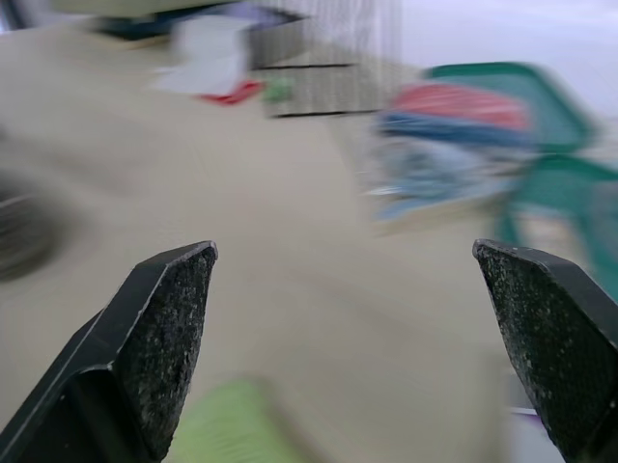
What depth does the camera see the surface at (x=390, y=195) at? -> about 372 mm
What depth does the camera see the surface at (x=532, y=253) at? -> about 83 mm
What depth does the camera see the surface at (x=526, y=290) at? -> about 79 mm
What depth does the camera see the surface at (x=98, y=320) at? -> about 62 mm
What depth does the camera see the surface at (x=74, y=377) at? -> about 54 mm
